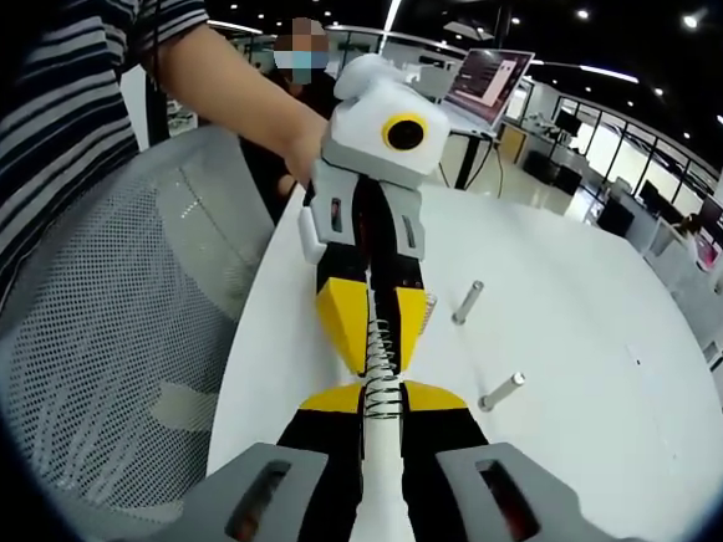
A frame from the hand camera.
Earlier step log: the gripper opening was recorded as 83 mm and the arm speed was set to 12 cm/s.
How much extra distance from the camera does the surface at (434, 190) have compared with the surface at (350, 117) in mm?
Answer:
409 mm
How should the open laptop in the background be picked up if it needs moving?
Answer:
Close its lid gently first, then lift it from the base with a firm grip.
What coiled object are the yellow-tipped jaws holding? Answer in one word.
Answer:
Spring
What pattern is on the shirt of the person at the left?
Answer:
The shirt has dark and white stripes.
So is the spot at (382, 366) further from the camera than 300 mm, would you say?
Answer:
No
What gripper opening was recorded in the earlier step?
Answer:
The gripper opening was recorded as 83 mm.
